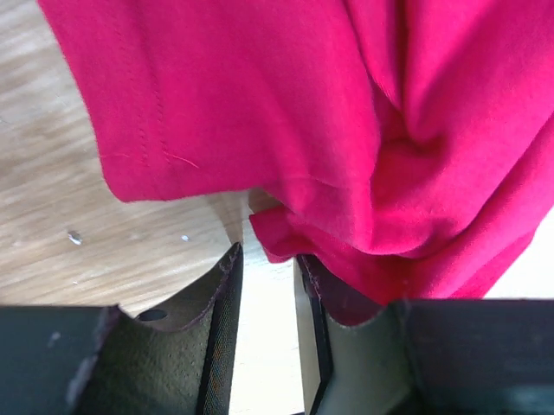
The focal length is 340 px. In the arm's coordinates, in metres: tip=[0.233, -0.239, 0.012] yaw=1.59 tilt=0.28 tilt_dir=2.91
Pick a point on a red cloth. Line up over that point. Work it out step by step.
Red cloth: pixel (393, 120)
Spot straight below the gripper: (270, 250)
Offset right in the picture ≈ 0.040 m
Offset up in the picture ≈ 0.061 m
Picture right, in the arm's axes = (cos(yaw), sin(yaw)) = (cos(1.59), sin(1.59)) = (-0.019, 1.000)
Picture up, in the arm's axes = (-sin(yaw), cos(yaw)) = (-1.000, -0.019)
Move = offset right · picture right + offset up · picture up = 0.040 · (-0.019, 1.000) + 0.061 · (-1.000, -0.019) = (-0.062, 0.039) m
Goal = tip + move = (0.233, -0.239) + (-0.062, 0.039) = (0.171, -0.200) m
Length of the move = √((-0.062)² + 0.039²) = 0.073 m
Lined up before the move (within 0.02 m)? 0.073 ≥ 0.02, so no
